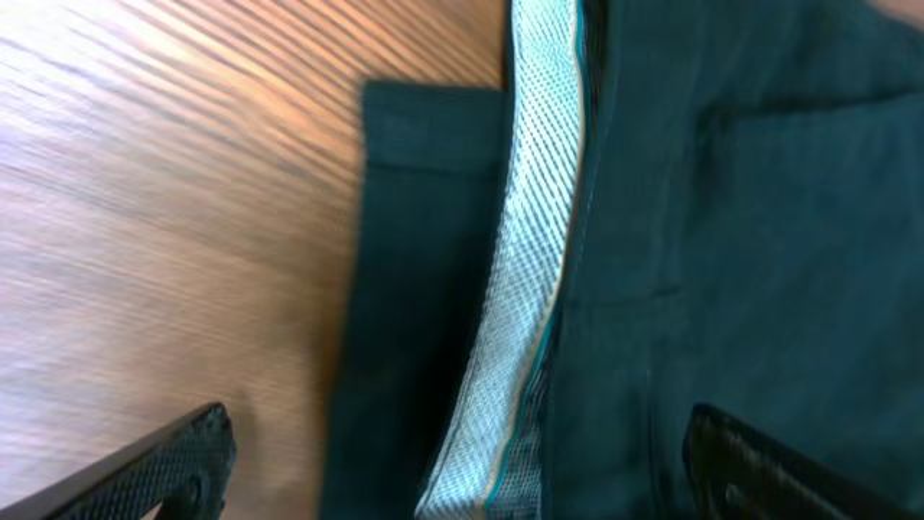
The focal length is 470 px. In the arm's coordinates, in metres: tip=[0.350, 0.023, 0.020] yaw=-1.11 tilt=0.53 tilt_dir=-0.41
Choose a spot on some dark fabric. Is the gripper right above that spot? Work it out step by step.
Dark fabric: pixel (435, 127)
Spot straight below the gripper: (407, 372)
Offset right in the image: about 0.007 m
Offset up in the image: about 0.065 m
Image right, in the arm's axes = (cos(yaw), sin(yaw)) = (cos(-1.11), sin(-1.11)) = (0.445, -0.896)
Image up, in the arm's axes = (-sin(yaw), cos(yaw)) = (0.896, 0.445)
Move = offset right * image right + offset up * image up = 0.007 * (0.445, -0.896) + 0.065 * (0.896, 0.445) = (0.061, 0.023) m
Target = tip + move = (0.350, 0.023) + (0.061, 0.023) = (0.411, 0.046) m
Length of the move = sqrt(0.061^2 + 0.023^2) = 0.065 m
Lined up (within 0.02 m)? 0.065 >= 0.02, so no
